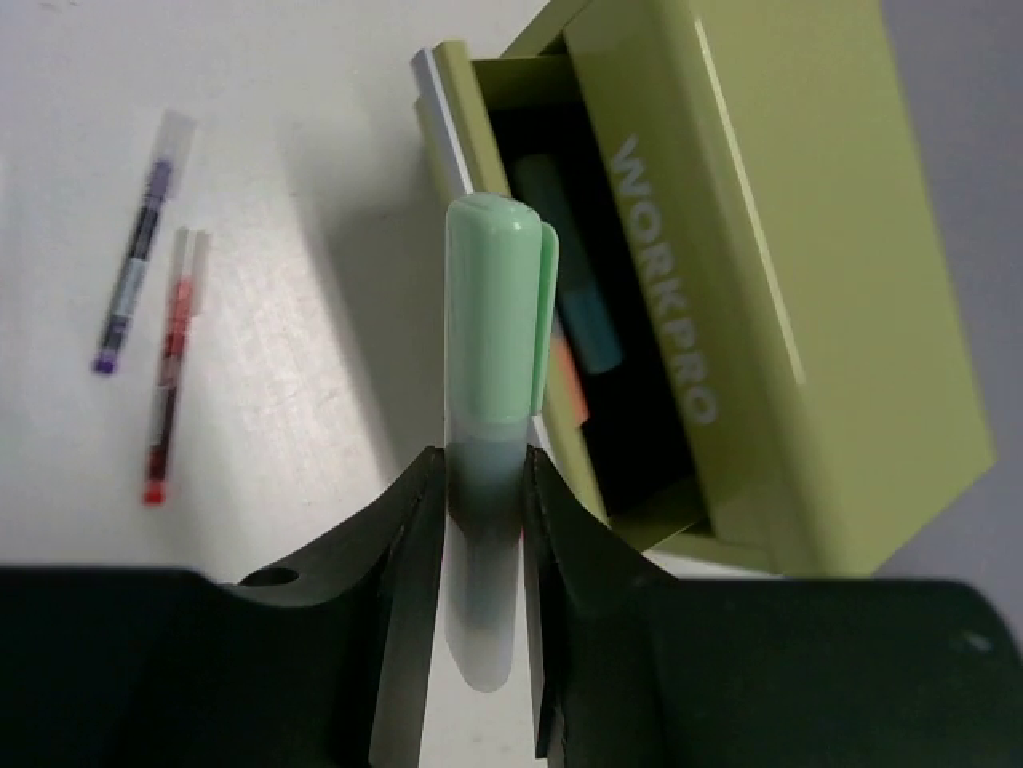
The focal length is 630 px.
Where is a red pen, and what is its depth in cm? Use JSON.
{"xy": [189, 244], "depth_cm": 32.8}
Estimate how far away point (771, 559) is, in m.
0.28
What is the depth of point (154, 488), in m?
0.31
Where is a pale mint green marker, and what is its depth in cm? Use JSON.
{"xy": [502, 252], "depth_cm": 10.9}
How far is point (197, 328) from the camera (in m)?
0.33
